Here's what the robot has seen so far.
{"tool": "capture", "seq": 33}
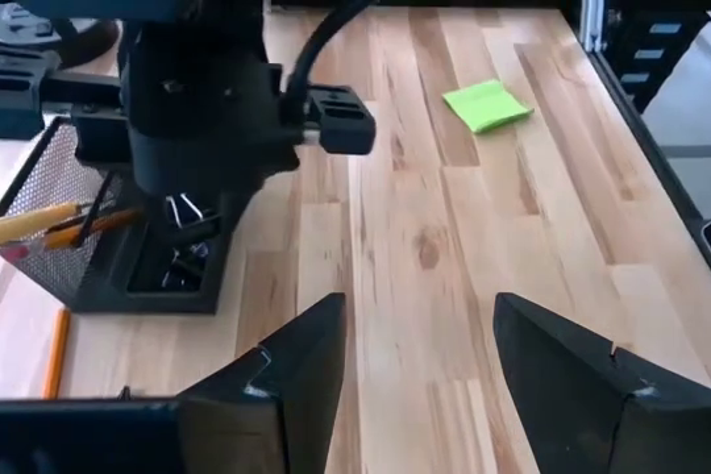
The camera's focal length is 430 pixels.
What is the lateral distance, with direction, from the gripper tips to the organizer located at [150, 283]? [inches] Left by 7.7 inches
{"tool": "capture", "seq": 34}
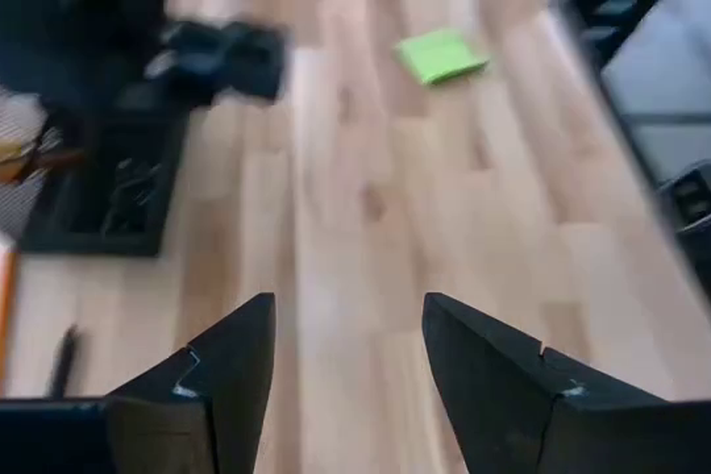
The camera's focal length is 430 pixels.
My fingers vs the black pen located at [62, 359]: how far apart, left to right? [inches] Left by 7.3 inches
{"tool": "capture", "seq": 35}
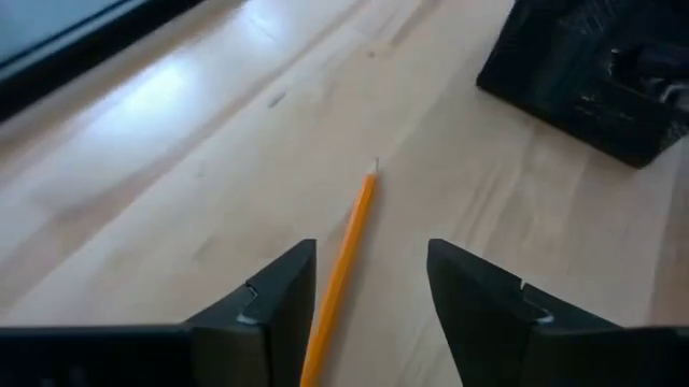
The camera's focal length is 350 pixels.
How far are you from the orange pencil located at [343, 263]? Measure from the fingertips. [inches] Approximately 2.1 inches
